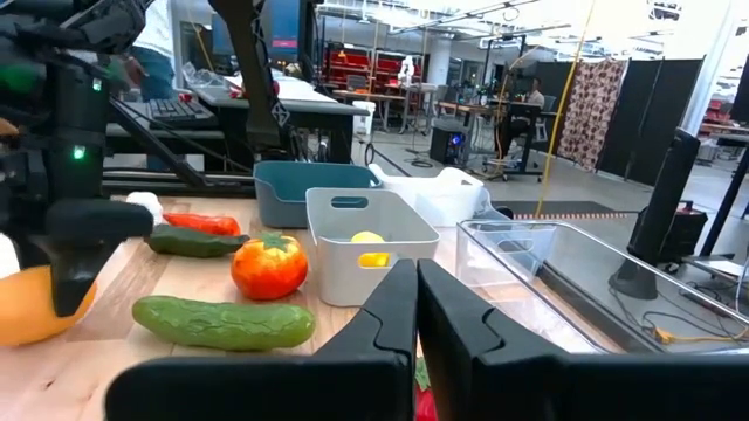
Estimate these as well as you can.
Looking at the picture, what's the actual width of the toy tomato seen at 269,264 in centimeters?
7.5 cm
If you measured straight from the toy tomato seen at 269,264 to the lemon seen at 370,259 with a ruler, what would you get in centimeters?
10.4 cm
How far into the scene is the lemon seen at 370,259, counting from the camera in centimeters?
40.6 cm
